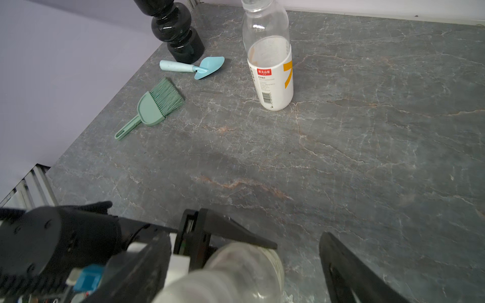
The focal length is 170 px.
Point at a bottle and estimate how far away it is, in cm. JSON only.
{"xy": [265, 20], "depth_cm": 20.7}
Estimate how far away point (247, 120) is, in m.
0.346
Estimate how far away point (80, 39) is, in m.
0.450
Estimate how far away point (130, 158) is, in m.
0.396
